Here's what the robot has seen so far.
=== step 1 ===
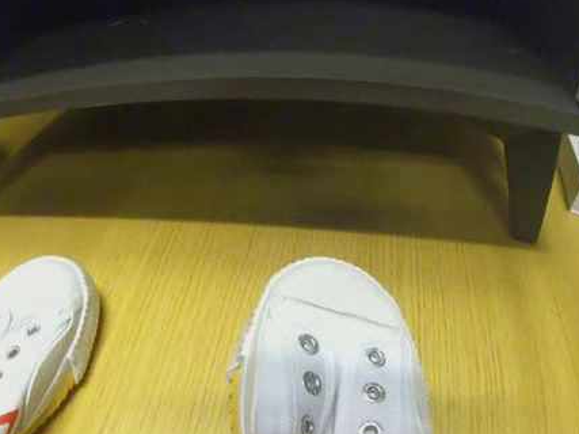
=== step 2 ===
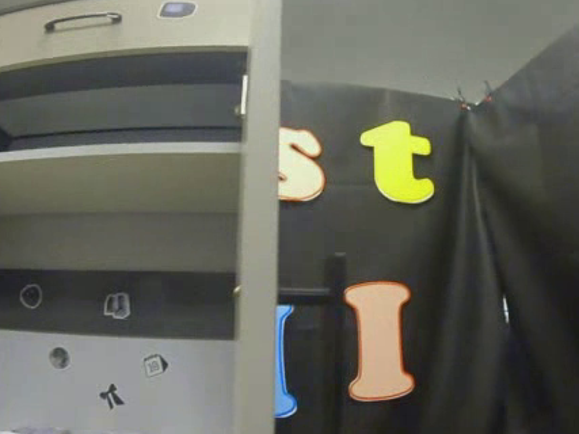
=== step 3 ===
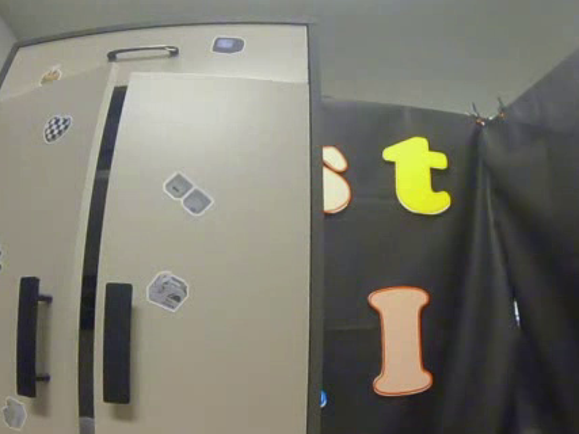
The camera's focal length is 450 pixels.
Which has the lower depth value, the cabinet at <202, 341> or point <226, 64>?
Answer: the cabinet at <202, 341>
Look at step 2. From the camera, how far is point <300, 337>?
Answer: roughly 0.953 metres
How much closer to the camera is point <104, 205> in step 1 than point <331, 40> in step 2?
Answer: 1.006 metres
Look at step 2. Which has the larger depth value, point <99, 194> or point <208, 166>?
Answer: point <99, 194>
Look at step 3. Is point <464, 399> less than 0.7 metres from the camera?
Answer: nope
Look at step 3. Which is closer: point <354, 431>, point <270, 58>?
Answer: point <270, 58>
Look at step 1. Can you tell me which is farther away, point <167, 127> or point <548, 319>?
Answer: point <167, 127>
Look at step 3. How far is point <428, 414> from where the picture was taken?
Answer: roughly 0.993 metres
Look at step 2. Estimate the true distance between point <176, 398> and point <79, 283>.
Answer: roughly 0.270 metres
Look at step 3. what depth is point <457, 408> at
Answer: roughly 0.995 metres
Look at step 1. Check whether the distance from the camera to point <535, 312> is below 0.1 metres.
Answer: nope
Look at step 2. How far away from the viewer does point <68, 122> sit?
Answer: roughly 0.655 metres
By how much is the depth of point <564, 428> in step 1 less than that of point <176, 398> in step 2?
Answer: 0.448 metres
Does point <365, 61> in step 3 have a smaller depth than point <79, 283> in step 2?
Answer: nope
